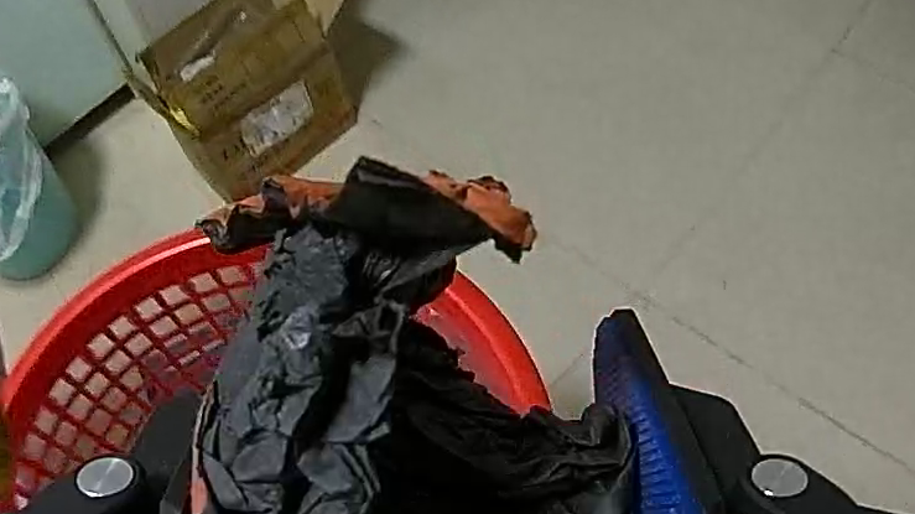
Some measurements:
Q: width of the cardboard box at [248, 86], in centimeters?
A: 27.8cm
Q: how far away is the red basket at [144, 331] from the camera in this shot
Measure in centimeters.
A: 28.1cm
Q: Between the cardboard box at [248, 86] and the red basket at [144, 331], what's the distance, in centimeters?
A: 85.8cm
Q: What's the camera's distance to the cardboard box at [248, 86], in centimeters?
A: 110.5cm
